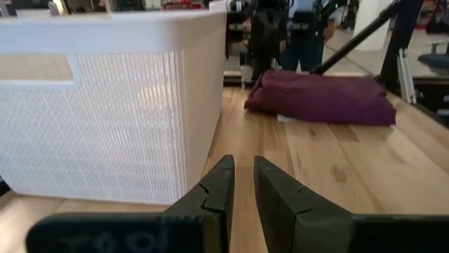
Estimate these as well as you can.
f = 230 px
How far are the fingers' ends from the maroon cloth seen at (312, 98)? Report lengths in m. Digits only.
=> 0.436
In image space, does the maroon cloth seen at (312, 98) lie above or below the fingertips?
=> above
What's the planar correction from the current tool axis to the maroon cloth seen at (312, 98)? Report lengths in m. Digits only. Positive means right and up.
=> (0.178, -0.052)
